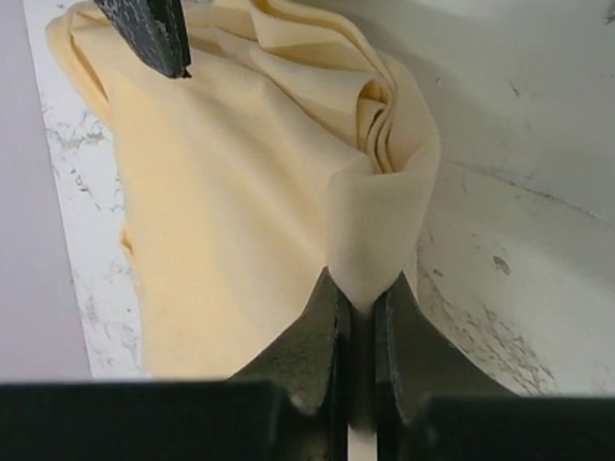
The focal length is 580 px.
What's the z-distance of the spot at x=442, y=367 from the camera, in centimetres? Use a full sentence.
The depth of the spot at x=442, y=367 is 8.2 cm.
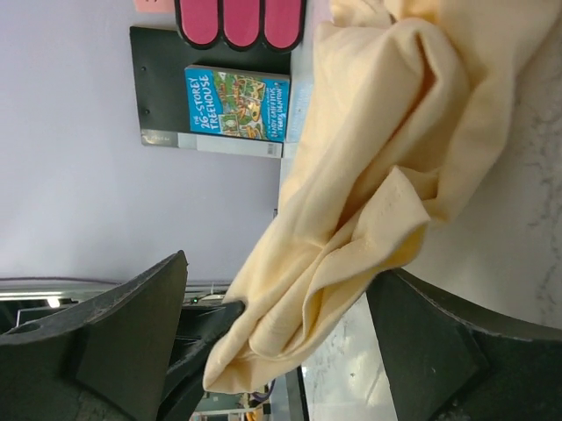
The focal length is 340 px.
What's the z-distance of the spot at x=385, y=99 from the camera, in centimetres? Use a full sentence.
The depth of the spot at x=385, y=99 is 11.7 cm.
